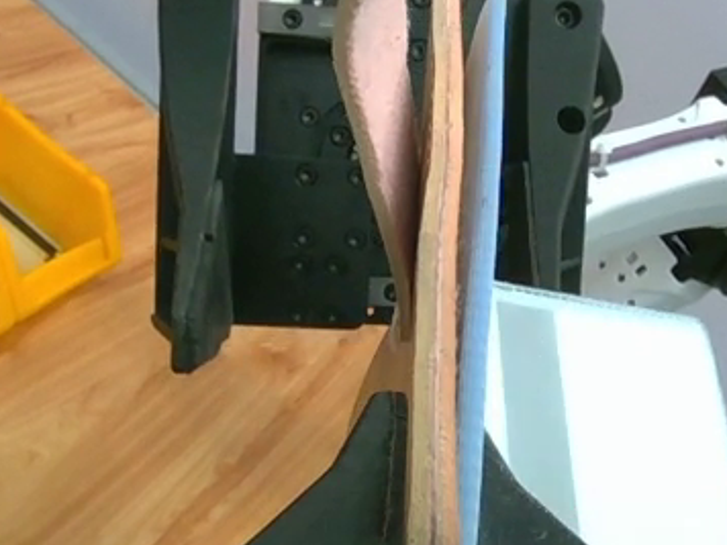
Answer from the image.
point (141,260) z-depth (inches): 31.7
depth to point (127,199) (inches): 33.5
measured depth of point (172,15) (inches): 9.3
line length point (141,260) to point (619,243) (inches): 18.8
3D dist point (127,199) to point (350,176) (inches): 24.9
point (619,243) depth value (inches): 18.1
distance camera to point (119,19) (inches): 41.3
